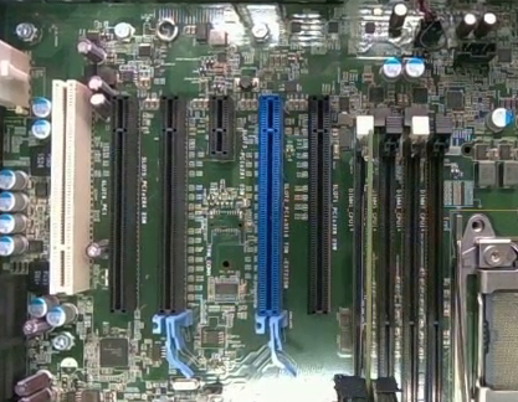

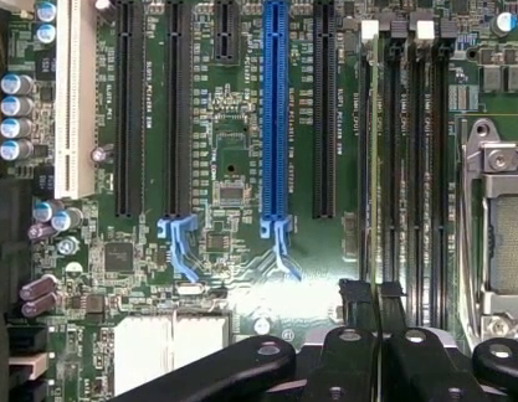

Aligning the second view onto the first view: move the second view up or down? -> down
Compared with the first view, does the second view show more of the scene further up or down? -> down
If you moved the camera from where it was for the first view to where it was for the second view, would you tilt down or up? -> down
